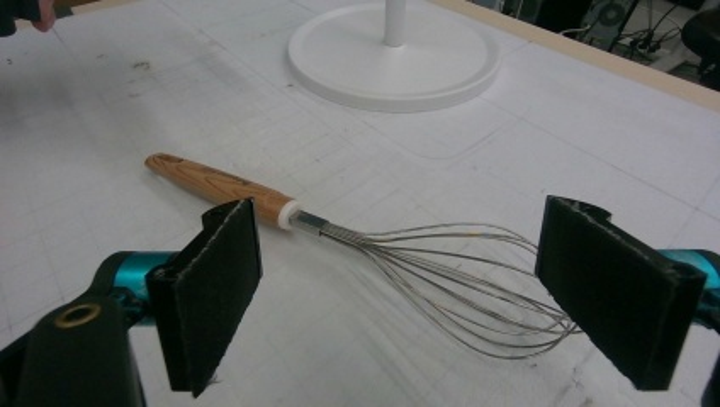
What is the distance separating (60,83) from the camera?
34.1cm

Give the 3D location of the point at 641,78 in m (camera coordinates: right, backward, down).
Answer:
(0.269, -0.350, -0.119)

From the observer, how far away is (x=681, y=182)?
0.249 metres

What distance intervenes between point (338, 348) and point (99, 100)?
305 millimetres

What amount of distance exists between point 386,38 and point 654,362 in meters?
0.351

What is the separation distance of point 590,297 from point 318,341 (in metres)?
0.127

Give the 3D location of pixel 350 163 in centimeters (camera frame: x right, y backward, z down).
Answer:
(-0.6, -26.3, -2.8)

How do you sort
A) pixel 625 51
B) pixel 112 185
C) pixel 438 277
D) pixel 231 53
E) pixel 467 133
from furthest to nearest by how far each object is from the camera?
1. pixel 625 51
2. pixel 231 53
3. pixel 467 133
4. pixel 112 185
5. pixel 438 277

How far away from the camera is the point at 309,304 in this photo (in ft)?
0.625

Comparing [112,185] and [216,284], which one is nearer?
[216,284]

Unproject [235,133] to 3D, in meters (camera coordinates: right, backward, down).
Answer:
(-0.097, -0.288, -0.055)

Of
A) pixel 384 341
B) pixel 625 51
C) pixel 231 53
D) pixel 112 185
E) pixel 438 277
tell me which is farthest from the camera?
pixel 625 51

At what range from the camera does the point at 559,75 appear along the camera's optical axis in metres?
0.344

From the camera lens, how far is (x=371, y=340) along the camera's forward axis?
17.8 cm

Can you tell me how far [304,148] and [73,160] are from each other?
16.8cm

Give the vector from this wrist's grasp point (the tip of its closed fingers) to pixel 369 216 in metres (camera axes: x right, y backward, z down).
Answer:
(-0.003, -0.118, 0.002)

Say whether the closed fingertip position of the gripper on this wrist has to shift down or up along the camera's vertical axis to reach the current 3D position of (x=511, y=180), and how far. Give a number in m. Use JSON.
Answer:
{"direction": "up", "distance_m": 0.022}

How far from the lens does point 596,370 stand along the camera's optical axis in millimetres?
168

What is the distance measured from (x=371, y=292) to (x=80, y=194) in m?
0.205

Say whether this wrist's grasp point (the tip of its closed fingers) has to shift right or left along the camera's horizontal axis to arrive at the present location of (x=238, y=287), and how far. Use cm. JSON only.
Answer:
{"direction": "left", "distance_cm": 3.7}

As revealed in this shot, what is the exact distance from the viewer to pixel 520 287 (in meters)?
0.197

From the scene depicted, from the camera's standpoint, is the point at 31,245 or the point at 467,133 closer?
the point at 31,245

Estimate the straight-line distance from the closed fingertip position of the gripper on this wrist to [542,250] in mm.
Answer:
44

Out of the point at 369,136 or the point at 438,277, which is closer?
the point at 438,277

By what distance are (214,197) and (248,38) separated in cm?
25.5

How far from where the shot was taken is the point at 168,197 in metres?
0.242

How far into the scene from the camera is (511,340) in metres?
0.178
